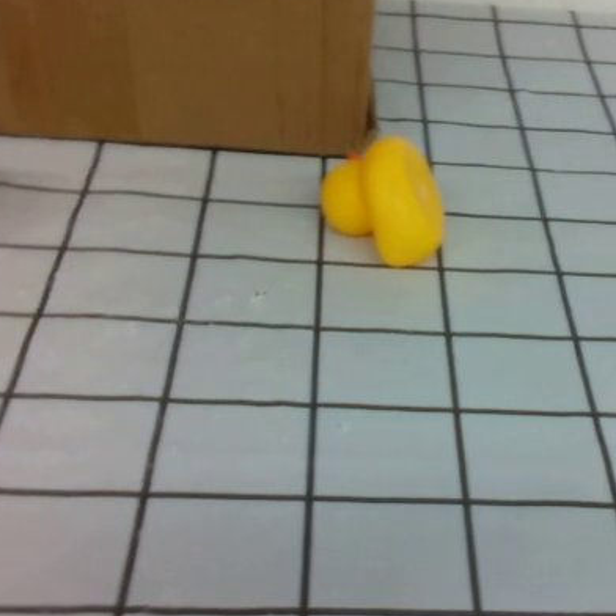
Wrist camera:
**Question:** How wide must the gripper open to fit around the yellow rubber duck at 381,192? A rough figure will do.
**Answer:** Just about 4 cm.

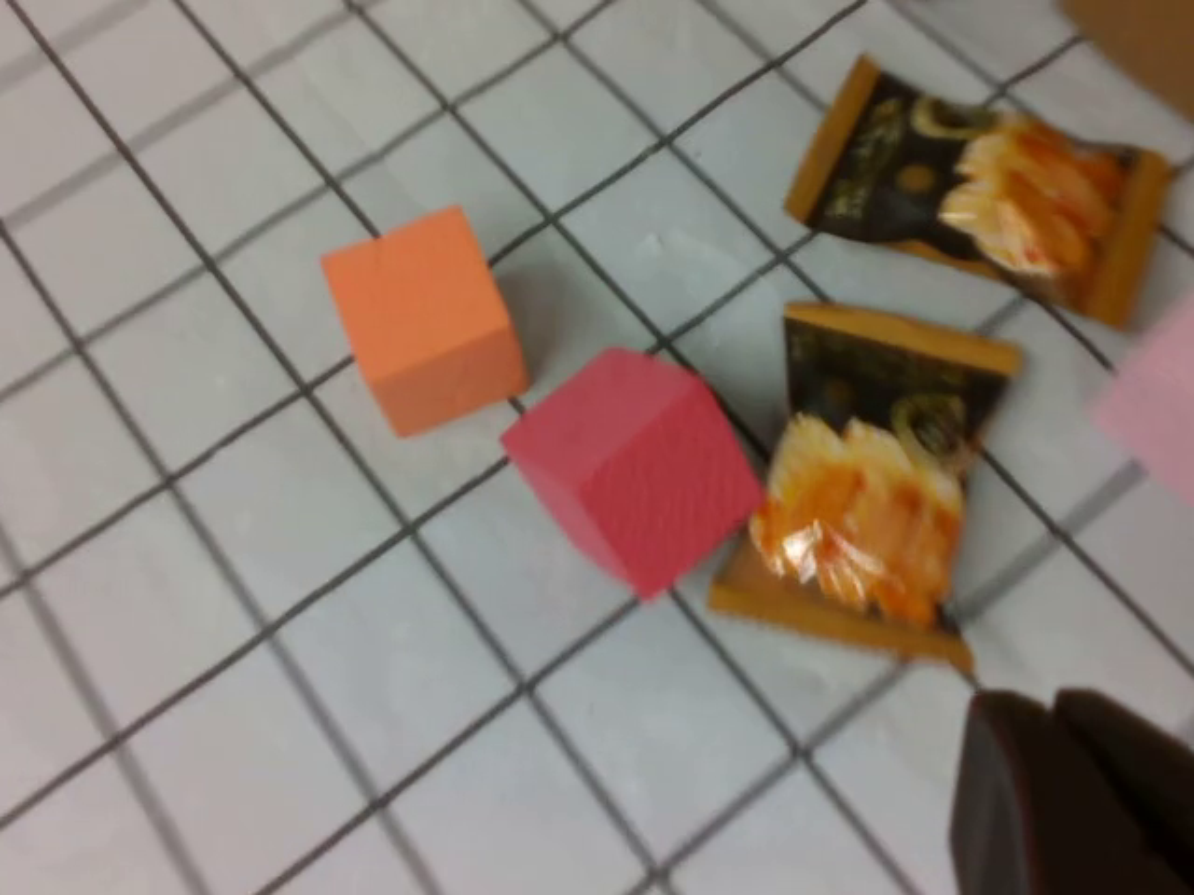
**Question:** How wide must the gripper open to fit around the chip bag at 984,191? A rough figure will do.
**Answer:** Just about 4 cm.

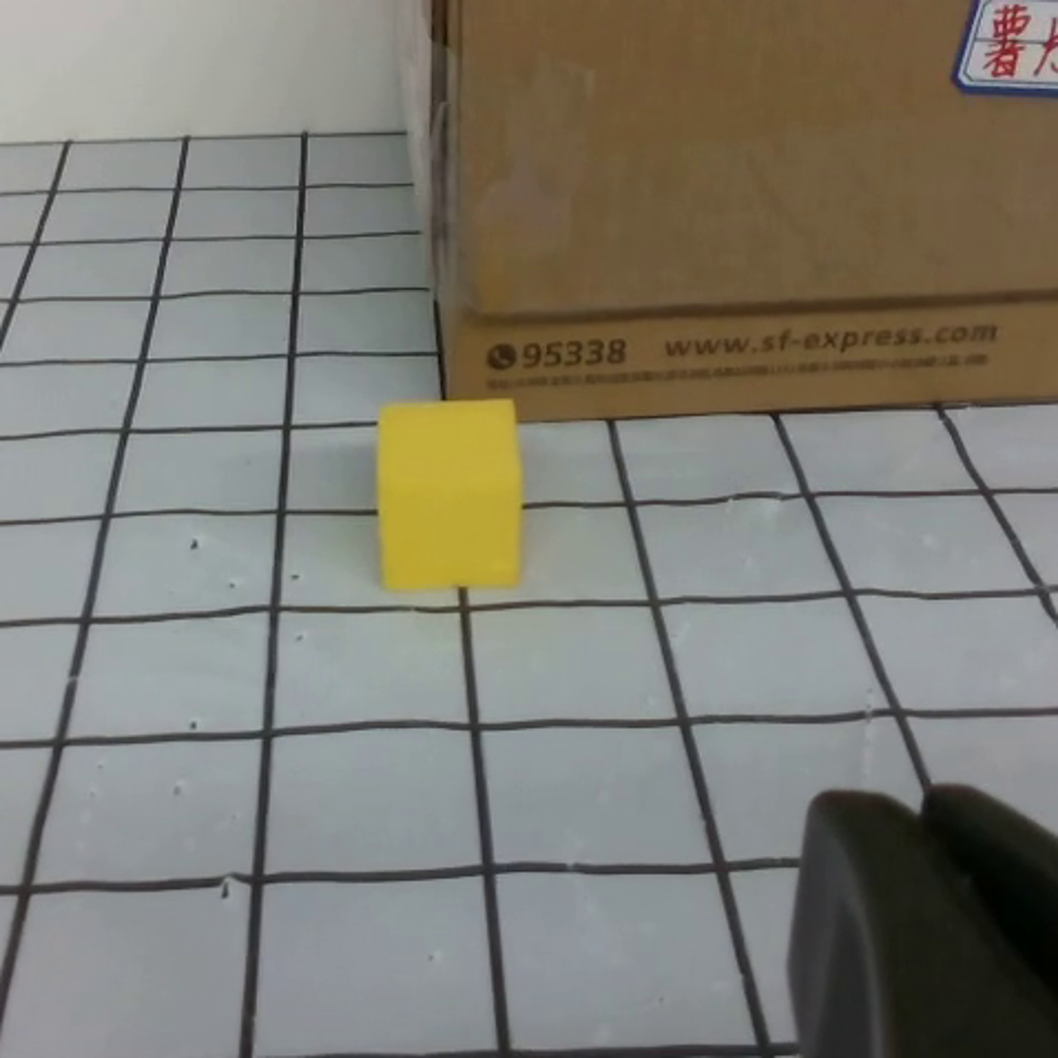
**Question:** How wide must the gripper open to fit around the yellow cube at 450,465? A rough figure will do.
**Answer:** Just about 4 cm.

